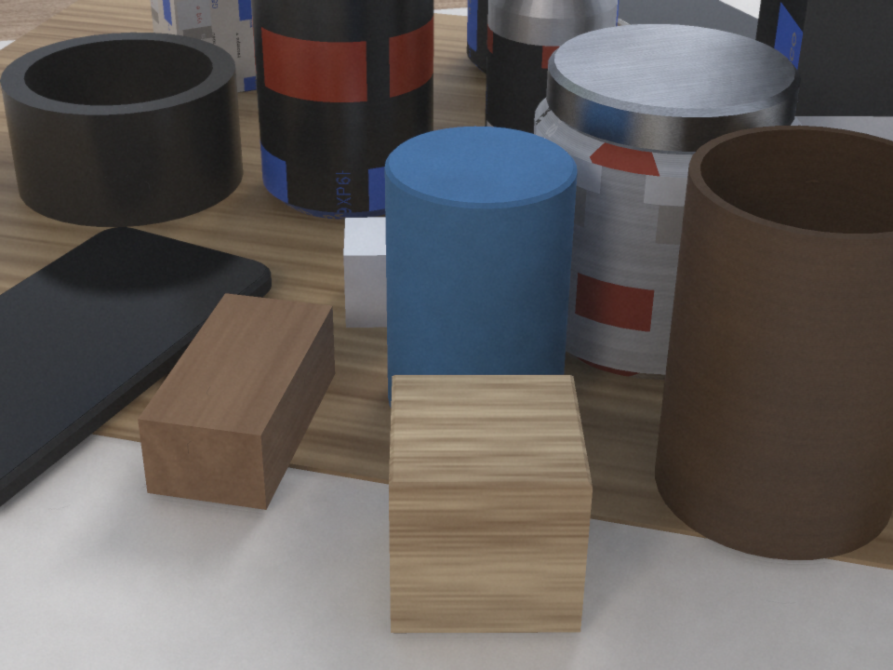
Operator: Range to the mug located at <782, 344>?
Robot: About 346 millimeters.
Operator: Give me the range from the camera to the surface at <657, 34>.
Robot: About 462 millimeters.
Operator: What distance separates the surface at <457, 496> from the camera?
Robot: About 332 millimeters.
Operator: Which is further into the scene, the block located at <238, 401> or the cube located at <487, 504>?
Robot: The block.
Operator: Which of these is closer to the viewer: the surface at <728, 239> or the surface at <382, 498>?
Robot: The surface at <728, 239>.
